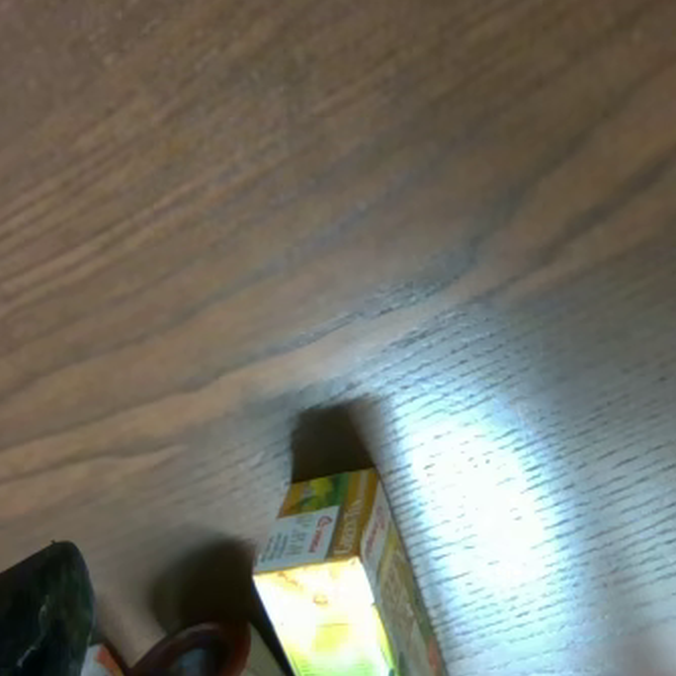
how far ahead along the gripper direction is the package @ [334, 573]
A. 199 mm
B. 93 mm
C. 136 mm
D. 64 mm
B. 93 mm

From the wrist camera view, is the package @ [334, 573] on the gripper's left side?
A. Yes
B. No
A. Yes

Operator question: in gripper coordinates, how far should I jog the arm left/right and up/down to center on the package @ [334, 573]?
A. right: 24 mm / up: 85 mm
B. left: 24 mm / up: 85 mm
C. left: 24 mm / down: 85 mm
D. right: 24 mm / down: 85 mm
C. left: 24 mm / down: 85 mm

